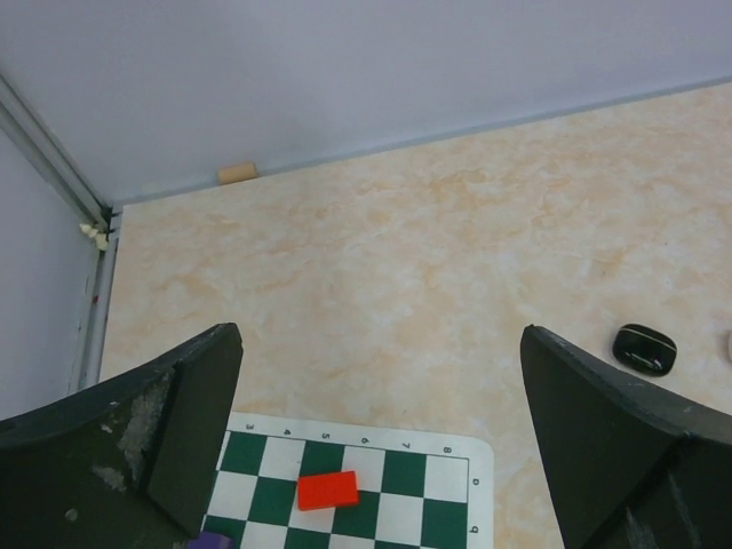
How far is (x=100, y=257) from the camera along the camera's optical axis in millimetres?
666

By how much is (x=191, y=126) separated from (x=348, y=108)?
20.4cm

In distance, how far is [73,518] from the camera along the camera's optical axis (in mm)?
71

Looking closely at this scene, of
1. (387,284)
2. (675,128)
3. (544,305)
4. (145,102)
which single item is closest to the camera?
(544,305)

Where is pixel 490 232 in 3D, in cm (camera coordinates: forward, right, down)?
(57.9, 14.6, -4.9)

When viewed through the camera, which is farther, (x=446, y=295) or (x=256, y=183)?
(x=256, y=183)

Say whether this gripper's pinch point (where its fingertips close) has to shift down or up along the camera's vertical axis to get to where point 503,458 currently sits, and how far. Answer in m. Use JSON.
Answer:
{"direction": "down", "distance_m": 0.142}

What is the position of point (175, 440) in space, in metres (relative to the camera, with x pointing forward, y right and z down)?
(0.105, -0.040, 0.035)

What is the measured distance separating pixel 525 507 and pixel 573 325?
0.611 ft

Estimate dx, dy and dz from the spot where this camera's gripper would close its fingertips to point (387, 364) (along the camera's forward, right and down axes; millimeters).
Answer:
(346, 18, 71)

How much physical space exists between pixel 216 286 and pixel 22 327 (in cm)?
19.8

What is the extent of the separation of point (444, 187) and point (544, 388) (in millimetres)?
530

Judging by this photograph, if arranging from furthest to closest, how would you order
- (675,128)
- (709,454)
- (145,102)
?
(675,128), (145,102), (709,454)

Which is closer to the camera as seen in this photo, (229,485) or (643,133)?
(229,485)

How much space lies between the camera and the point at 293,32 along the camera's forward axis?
22.33 inches

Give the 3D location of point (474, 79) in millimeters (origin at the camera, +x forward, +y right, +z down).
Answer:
(657, 145, -261)

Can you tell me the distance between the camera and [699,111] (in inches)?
26.15

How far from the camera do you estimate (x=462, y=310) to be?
0.52 m

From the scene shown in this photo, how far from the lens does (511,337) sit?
0.50 meters

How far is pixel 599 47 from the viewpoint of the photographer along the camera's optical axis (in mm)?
650

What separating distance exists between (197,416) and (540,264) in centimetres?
49.0

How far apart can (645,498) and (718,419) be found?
0.02m

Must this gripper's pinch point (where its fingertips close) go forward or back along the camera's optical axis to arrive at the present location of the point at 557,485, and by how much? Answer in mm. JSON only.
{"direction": "back", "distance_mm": 34}

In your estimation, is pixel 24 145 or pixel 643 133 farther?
pixel 643 133

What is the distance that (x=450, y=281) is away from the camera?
1.786ft

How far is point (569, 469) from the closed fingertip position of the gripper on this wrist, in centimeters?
6.4

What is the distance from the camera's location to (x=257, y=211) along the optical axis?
641 millimetres
